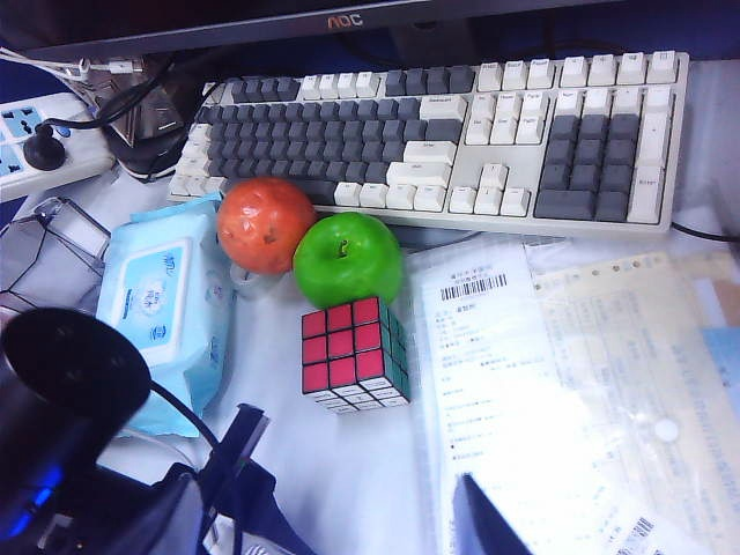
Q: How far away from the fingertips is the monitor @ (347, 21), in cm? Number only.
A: 27.8
